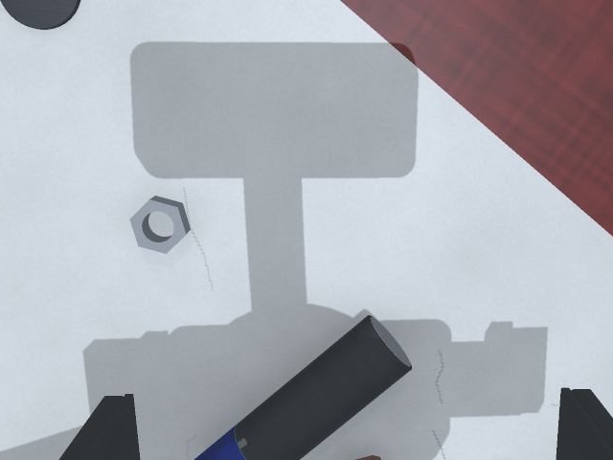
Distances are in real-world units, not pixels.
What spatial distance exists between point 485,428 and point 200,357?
0.085 metres

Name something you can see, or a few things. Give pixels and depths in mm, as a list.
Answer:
- nut (147, 234): 172 mm
- battery (317, 398): 167 mm

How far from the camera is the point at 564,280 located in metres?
0.178

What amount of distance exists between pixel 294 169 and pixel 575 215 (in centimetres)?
7.7

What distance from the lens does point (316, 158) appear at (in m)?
0.172

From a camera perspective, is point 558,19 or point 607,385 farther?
point 607,385

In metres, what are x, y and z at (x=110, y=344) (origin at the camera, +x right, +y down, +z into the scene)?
(-0.055, 0.032, 0.183)

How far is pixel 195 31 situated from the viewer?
0.542 ft

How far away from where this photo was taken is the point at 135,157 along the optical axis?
0.564 ft

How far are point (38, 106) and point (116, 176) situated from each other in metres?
0.026

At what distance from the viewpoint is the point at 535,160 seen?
0.562ft

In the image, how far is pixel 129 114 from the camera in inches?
6.68

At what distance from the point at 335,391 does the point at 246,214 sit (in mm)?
52

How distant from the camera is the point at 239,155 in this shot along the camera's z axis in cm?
17.2

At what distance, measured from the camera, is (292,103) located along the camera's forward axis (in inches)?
6.64

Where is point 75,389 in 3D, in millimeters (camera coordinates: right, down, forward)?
(-65, 45, 186)
